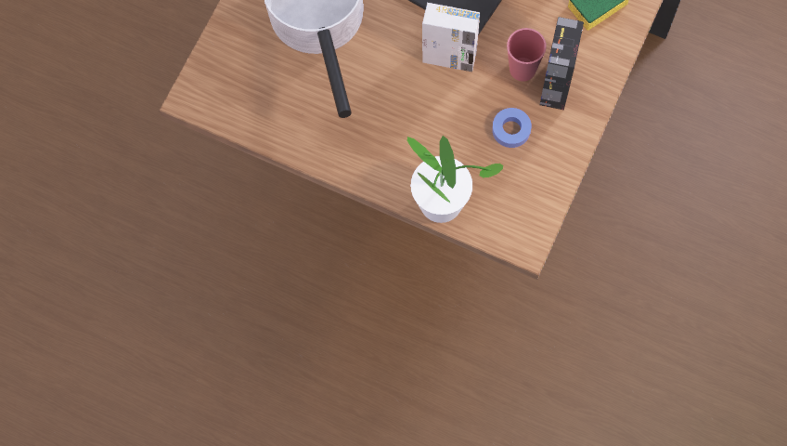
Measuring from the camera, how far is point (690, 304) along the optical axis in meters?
3.186

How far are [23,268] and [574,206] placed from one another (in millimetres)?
1279

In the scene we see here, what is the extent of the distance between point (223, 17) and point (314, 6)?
161 millimetres

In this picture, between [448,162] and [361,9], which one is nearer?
[448,162]

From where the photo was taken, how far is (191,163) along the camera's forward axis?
130.53 inches

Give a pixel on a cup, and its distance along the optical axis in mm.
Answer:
(525, 53), 2416 mm

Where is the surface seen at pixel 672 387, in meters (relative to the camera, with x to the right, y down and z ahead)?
(0.620, 0.366, 3.128)

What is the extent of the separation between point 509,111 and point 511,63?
0.082 m

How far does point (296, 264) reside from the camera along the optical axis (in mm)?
3234

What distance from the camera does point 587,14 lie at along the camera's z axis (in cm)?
241.9

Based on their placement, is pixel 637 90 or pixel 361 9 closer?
pixel 361 9

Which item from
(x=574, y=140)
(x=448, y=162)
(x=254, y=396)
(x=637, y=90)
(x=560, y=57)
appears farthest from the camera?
(x=637, y=90)

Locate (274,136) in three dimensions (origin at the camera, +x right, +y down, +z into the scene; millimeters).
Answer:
(-203, -148, 2399)

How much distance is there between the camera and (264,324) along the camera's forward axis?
3.192 meters

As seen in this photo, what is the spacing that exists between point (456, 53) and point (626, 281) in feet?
3.371

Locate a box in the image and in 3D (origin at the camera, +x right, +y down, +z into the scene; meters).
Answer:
(561, 62), at (0.268, -0.255, 2.238)

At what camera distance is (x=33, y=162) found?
332.5 cm

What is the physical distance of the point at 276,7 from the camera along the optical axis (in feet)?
8.098

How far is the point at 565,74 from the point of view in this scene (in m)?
2.267
